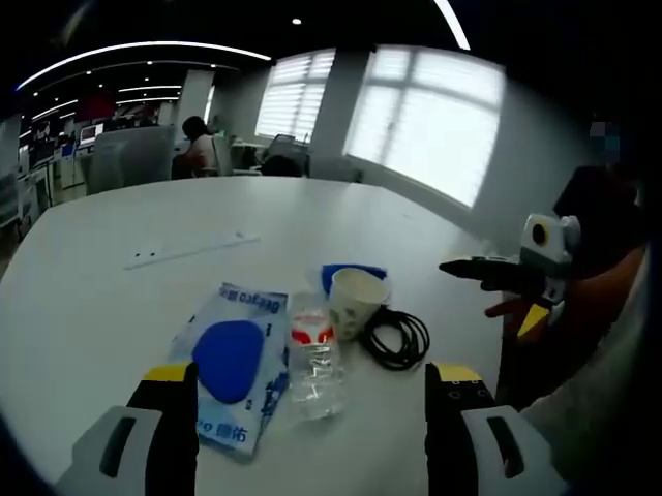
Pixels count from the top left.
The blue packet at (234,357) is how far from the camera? 21.7 centimetres
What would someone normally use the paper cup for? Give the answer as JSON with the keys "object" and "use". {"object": "paper cup", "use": "holding drinks"}
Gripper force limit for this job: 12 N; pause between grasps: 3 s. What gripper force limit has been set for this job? The gripper force limit is set to 12 N.
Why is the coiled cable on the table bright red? The coiled cable is actually black, not red.
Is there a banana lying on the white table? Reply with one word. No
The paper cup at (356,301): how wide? 7.0 centimetres
